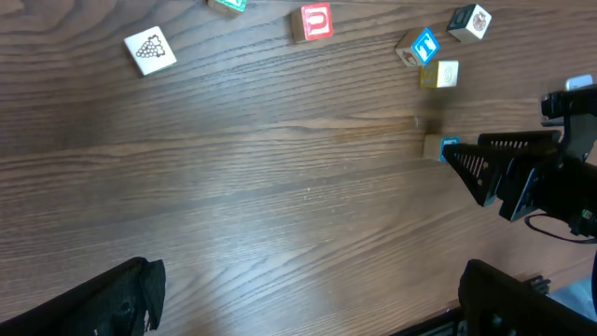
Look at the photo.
Relative move from jaws to the grape-printed cube located at (150, 49)? -> 122 millimeters left, 51 millimeters up and 195 millimeters forward.
